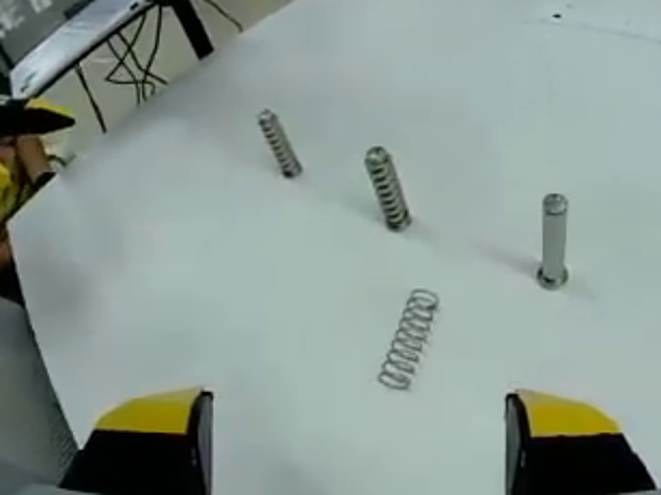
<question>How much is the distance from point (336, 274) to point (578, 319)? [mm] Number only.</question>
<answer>143</answer>
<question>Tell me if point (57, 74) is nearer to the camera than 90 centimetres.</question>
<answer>yes</answer>
